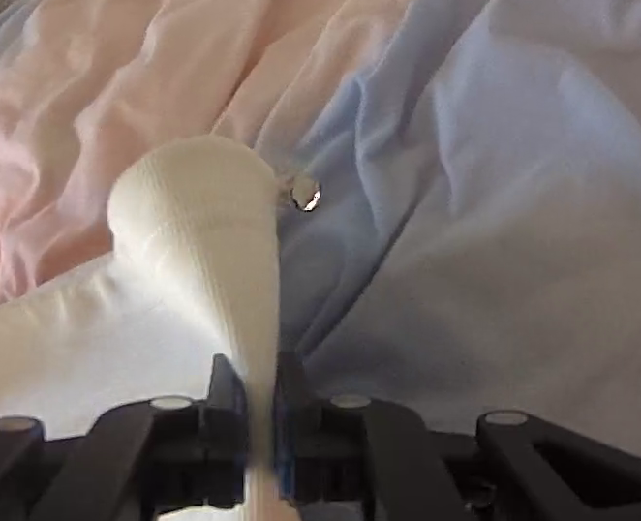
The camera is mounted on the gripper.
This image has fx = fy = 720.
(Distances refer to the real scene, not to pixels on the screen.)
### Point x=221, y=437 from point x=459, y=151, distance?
It's about 15.9 centimetres.

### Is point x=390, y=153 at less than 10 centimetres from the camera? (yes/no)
No

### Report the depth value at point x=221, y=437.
I'd say 9.7 centimetres.

